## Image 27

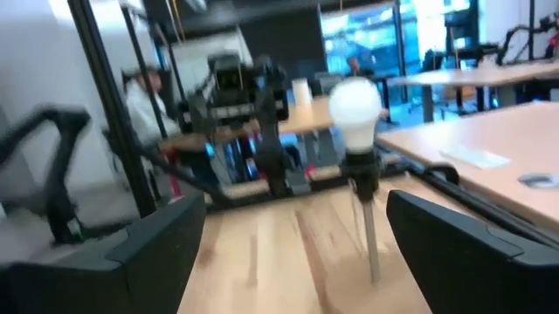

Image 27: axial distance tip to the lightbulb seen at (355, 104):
8.0 inches
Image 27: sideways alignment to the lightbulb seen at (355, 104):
right: 2.7 inches
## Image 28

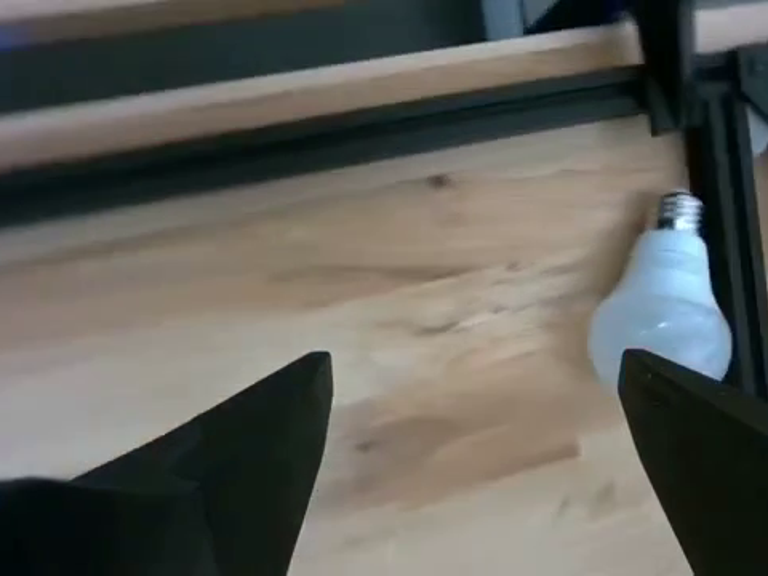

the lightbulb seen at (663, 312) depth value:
8.8 inches
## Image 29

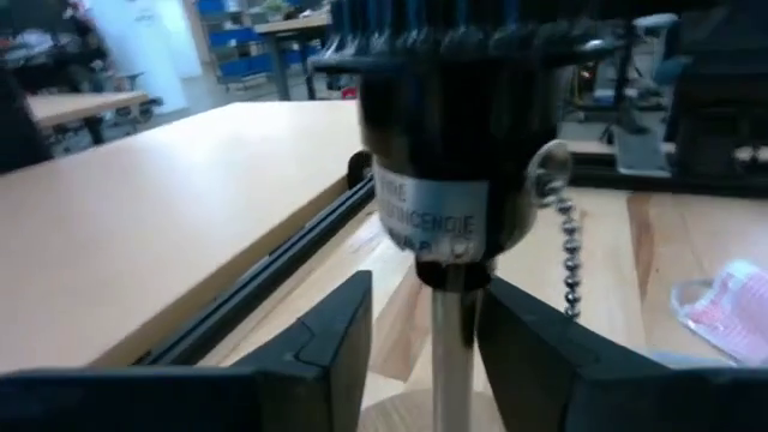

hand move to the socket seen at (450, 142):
right: 0.0 inches / up: 1.8 inches / back: 1.2 inches
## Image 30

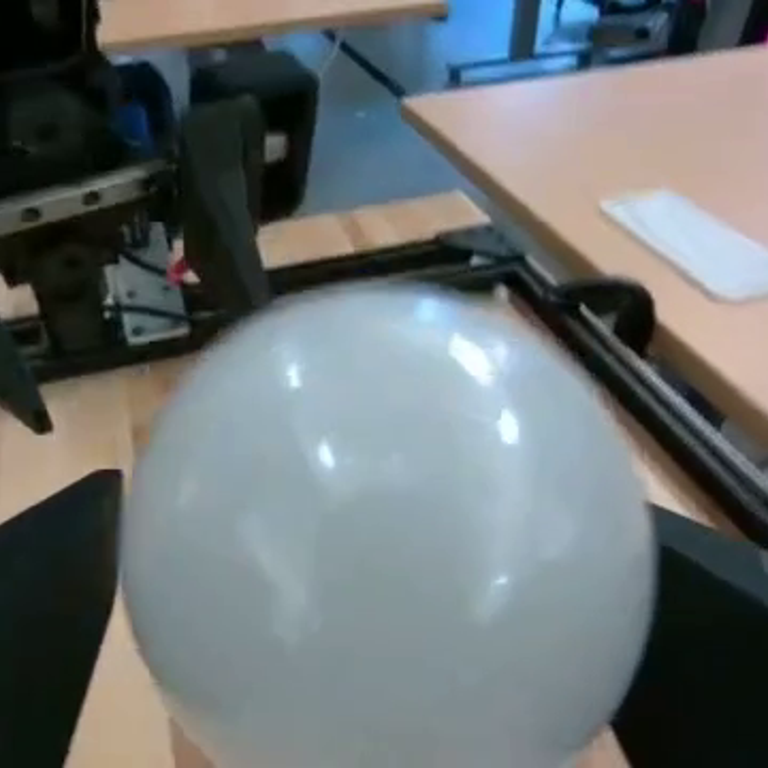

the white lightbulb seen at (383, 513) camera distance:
2.7 inches
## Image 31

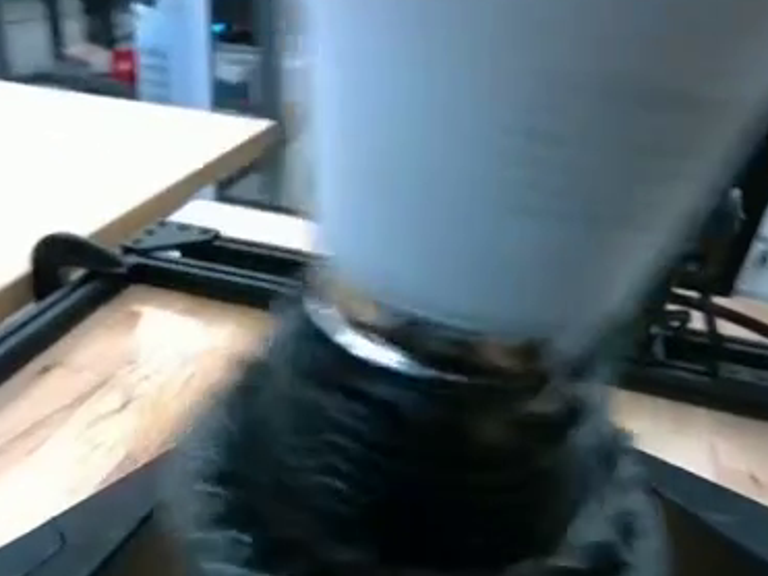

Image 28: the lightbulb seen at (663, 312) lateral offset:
right: 3.2 inches
